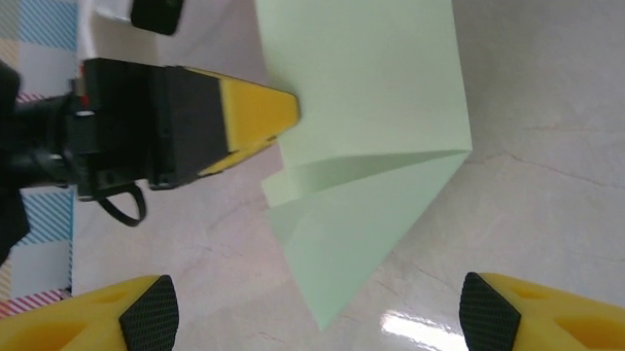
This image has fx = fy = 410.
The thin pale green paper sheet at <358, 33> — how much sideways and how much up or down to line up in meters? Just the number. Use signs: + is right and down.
(+0.020, -0.035)
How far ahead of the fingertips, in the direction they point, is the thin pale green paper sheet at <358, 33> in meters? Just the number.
0.125
